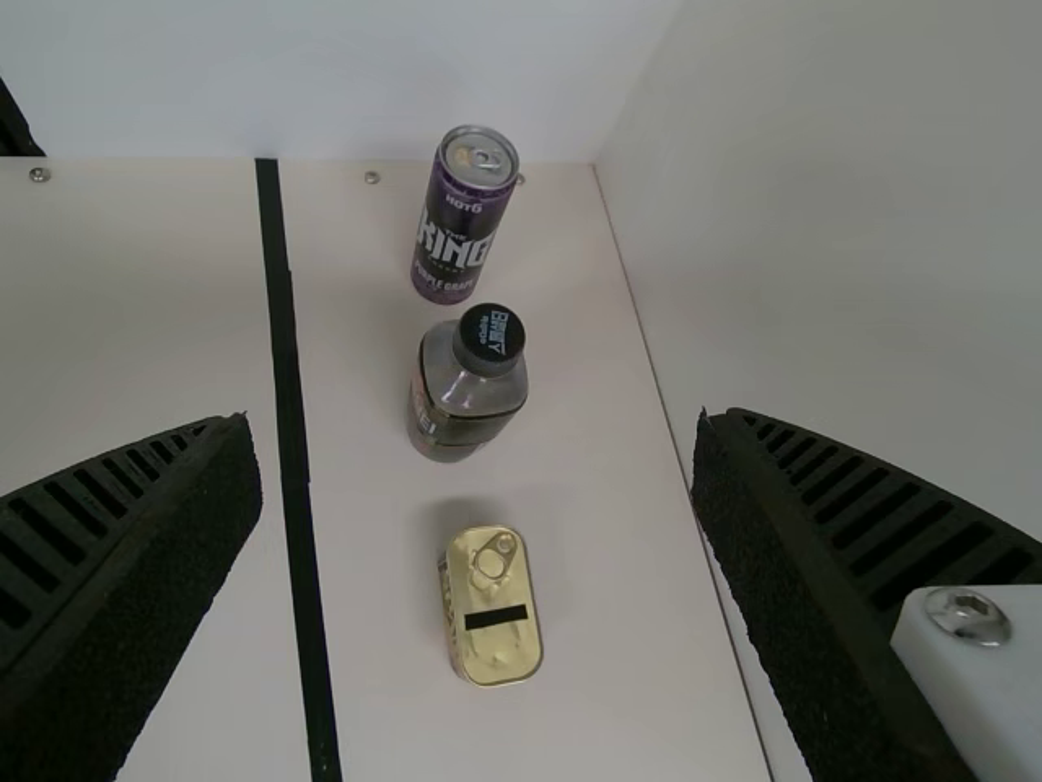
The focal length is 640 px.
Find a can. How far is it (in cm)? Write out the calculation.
Location: (476, 158)
Endpoints: (424, 206), (498, 224)
Size in pixels = sqrt((498 - 424)^2 + (224 - 206)^2) = 76 px
True size ≈ 5.4 cm
Depth = focal length * true size / size in pixels = 640 * 5.4 / 76 = 45.5 cm
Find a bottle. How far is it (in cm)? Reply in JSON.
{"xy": [468, 390], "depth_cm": 38.0}
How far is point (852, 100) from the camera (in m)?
0.364
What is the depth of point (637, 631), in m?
0.486
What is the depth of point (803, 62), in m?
0.393
